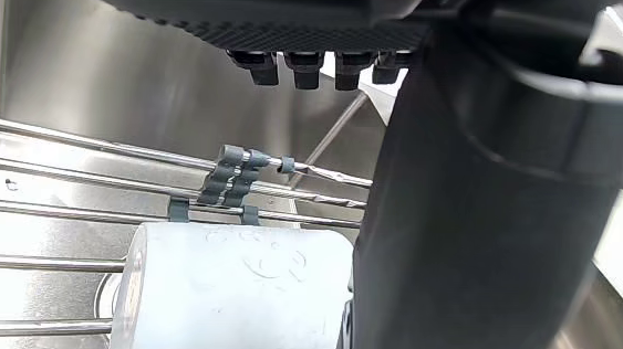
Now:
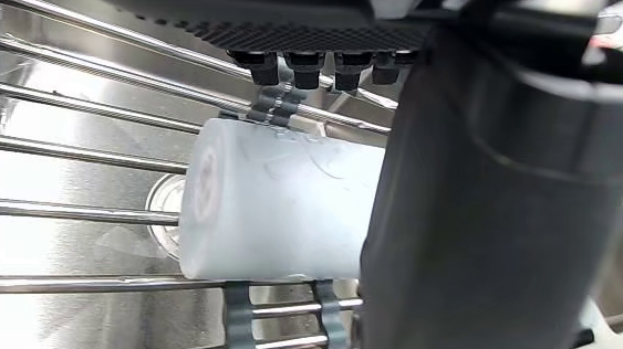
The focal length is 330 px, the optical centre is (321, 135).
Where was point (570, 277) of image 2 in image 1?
on the gripper
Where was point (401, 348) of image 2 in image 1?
on the gripper
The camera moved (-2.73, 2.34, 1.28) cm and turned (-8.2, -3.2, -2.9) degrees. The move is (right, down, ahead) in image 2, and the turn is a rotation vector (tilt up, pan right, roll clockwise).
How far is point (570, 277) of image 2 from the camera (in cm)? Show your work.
Match in image 1: it moves with the camera, so can't triangulate
Depth by eye ≈ 4.8 cm
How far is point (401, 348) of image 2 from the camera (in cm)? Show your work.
Match in image 1: it moves with the camera, so can't triangulate
Depth by eye ≈ 6.6 cm
